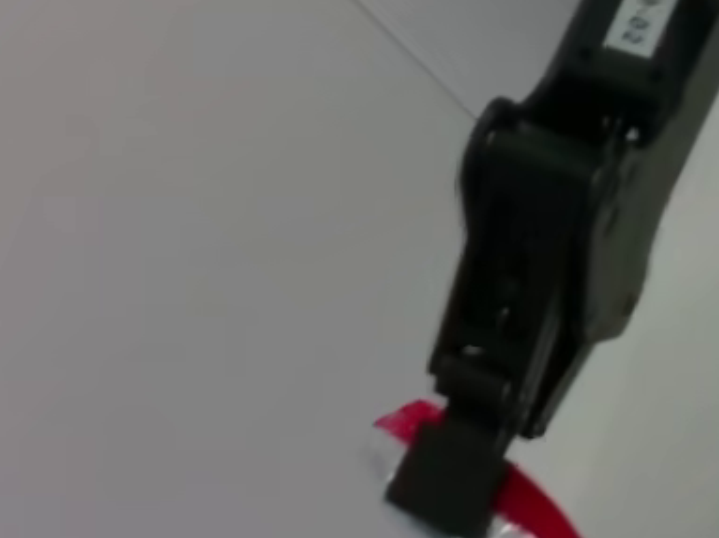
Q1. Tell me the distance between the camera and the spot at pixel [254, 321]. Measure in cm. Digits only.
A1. 46.2

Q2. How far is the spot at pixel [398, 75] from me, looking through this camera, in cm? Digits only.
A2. 54.9

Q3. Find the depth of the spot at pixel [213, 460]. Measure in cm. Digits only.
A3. 43.1

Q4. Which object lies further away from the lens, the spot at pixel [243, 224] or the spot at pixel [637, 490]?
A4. spot at pixel [243, 224]

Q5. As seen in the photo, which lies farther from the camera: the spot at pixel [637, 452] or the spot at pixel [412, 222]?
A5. spot at pixel [412, 222]

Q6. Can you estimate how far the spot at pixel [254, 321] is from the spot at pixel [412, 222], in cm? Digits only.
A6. 10.0

